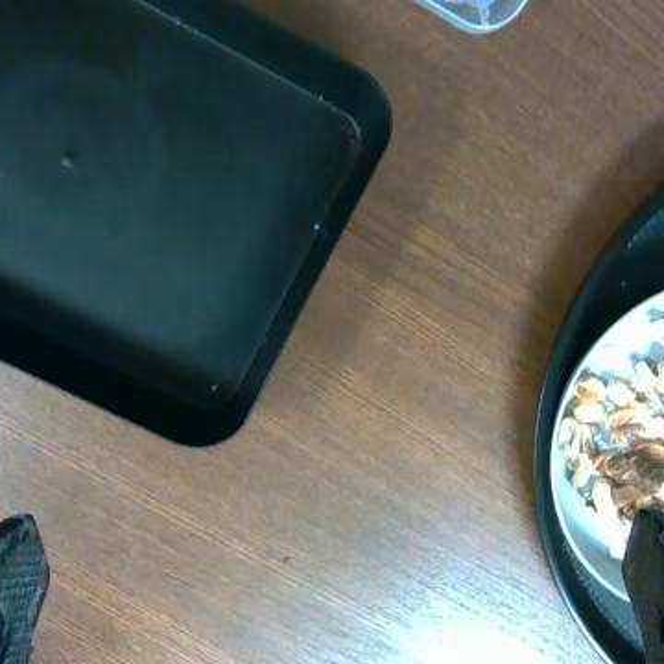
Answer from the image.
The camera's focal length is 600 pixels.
Prompt: How far off is the shallow black tray near (x=65, y=185) from the fingertips in each gripper direction? Use a full sentence.
Response: Getting the fingertips onto the shallow black tray near (x=65, y=185) requires moving 13.9 cm left, 0.7 cm up and 23.2 cm forward.

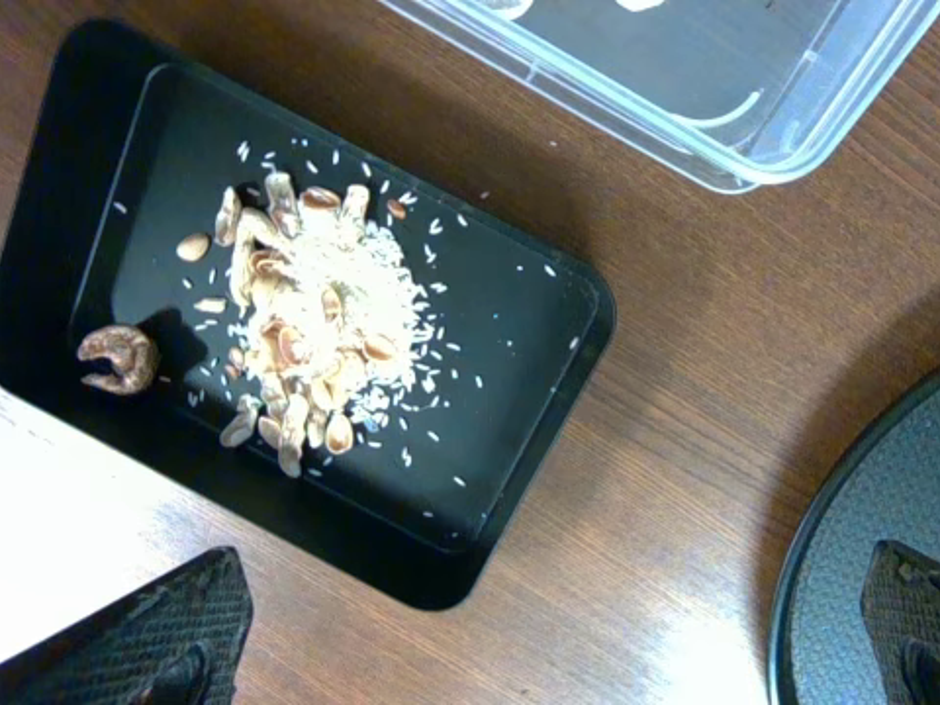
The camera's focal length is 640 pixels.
Prompt: How far off is the shallow black tray near (x=51, y=196) from the fingertips in each gripper direction? Use a full sentence.
Response: Getting the fingertips onto the shallow black tray near (x=51, y=196) requires moving 23.9 cm left, 0.9 cm up and 22.6 cm forward.

